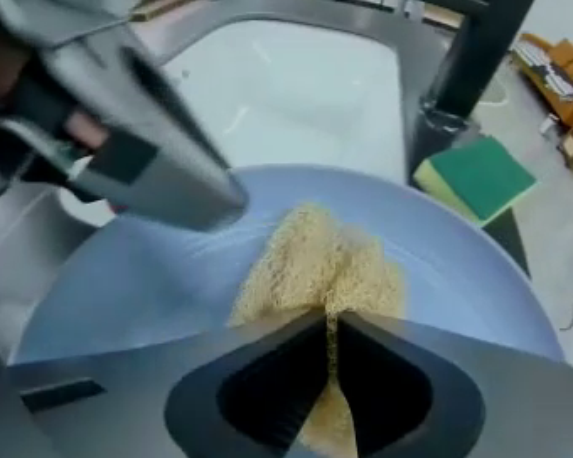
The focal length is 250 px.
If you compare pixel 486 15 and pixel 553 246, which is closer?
pixel 486 15

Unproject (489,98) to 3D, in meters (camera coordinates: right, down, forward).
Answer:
(0.876, -0.555, 0.790)

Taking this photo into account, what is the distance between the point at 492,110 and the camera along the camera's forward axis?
4.858 feet

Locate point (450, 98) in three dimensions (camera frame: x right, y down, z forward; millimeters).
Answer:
(156, -124, 191)

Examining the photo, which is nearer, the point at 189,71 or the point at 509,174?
the point at 509,174

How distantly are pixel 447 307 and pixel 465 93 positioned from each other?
0.201 m

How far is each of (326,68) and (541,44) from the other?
12.134 feet

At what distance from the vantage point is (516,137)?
1.327 metres

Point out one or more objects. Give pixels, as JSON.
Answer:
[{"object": "yellow sponge", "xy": [309, 266]}]

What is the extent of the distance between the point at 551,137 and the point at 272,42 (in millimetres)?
2491

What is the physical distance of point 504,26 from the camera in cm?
11.5

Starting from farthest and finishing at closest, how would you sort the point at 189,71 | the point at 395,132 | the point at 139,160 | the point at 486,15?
the point at 189,71
the point at 395,132
the point at 486,15
the point at 139,160

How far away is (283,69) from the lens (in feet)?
1.079

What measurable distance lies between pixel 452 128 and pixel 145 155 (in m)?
0.254

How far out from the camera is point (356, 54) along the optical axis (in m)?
0.331

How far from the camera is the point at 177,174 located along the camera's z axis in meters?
0.092

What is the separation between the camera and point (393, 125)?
0.762 feet

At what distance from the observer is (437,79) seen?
0.201m
